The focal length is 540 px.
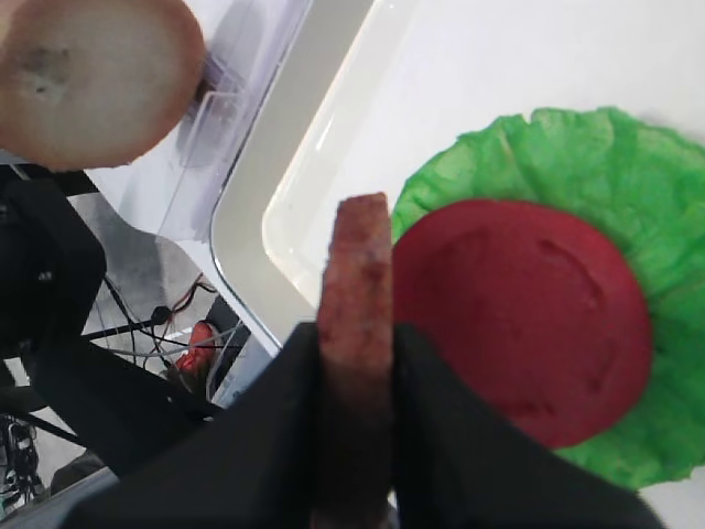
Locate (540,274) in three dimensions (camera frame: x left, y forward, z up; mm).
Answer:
(-54, 157, -8)

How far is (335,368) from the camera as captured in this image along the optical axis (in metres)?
0.094

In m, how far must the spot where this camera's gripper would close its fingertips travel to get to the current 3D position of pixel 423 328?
0.065

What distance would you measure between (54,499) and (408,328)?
0.601m

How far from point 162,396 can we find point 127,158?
255 mm

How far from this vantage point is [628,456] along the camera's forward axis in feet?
0.526

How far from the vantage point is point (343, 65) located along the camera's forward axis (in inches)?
8.75

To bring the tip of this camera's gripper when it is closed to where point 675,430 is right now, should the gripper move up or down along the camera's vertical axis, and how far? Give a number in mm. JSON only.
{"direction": "down", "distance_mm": 26}

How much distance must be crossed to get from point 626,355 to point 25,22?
0.728 feet

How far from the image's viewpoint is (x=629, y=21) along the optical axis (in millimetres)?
161

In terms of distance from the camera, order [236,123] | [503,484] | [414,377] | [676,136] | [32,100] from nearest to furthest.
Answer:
[503,484] → [414,377] → [676,136] → [32,100] → [236,123]

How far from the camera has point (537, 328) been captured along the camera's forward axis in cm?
16.1

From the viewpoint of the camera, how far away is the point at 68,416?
1.380 ft

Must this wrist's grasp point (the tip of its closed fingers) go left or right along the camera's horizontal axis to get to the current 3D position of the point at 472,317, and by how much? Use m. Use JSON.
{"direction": "right", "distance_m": 0.038}

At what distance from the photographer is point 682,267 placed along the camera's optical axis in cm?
14.4

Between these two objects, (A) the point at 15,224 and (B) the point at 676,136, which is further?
(A) the point at 15,224

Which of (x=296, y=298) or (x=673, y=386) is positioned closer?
(x=673, y=386)

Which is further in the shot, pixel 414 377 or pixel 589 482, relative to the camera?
pixel 414 377

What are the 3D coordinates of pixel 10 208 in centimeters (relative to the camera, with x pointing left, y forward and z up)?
(24.9, 39.1, 2.8)

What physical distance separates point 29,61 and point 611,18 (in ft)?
0.657

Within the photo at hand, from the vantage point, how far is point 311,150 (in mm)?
240

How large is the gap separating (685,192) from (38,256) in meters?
0.386

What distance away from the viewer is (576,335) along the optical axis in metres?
0.155

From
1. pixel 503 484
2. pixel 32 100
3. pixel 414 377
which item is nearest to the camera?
pixel 503 484

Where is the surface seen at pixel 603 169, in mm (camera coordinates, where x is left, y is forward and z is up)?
(-69, 151, 22)

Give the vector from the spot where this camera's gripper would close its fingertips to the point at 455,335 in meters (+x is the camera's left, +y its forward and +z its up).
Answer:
(-0.033, 0.054, -0.004)

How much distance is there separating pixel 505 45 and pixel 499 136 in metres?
0.041
